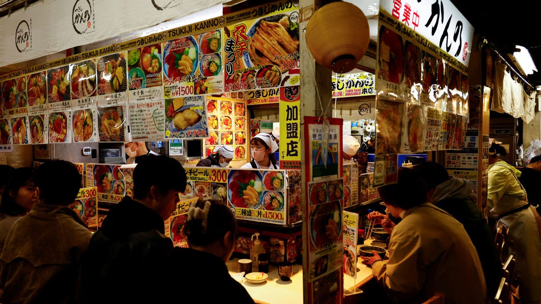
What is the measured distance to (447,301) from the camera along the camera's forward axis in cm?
257

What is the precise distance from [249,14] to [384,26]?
1037 mm

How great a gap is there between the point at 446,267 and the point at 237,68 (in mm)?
2167

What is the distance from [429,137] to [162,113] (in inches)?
100

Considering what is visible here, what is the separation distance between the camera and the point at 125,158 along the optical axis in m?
6.60

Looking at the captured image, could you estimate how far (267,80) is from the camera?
2705 mm

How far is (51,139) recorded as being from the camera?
448 centimetres

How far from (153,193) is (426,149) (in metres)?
2.48

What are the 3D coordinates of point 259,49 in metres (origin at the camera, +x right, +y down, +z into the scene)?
(-0.09, -0.79, 2.71)

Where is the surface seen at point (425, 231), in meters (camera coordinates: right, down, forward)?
(1.13, 0.58, 2.58)

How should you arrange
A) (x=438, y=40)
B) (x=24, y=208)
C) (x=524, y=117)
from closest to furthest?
(x=24, y=208)
(x=438, y=40)
(x=524, y=117)

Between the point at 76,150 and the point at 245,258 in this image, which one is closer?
the point at 245,258

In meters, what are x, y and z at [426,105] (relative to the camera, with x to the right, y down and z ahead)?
(1.41, -0.42, 3.20)

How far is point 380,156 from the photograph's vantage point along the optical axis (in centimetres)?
245

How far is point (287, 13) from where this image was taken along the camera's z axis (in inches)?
100

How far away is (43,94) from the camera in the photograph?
14.6ft

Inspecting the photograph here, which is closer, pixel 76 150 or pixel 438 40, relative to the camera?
pixel 438 40

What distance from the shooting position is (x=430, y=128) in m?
3.32

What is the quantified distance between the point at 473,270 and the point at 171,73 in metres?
2.95

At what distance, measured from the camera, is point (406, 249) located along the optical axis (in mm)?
2570

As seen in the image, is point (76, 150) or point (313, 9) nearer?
point (313, 9)

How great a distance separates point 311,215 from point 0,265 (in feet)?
6.72

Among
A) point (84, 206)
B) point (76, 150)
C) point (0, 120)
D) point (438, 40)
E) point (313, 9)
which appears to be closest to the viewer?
point (313, 9)
